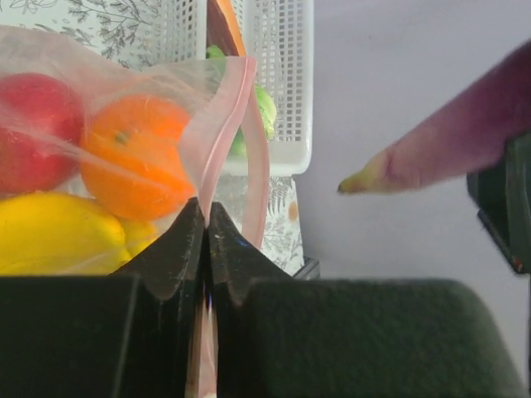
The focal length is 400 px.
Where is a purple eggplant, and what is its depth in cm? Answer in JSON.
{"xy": [460, 140], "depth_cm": 20.0}
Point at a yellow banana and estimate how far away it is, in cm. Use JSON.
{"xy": [32, 234], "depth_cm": 23.2}
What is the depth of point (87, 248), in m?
0.239
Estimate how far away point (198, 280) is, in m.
0.085
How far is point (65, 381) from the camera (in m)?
0.028
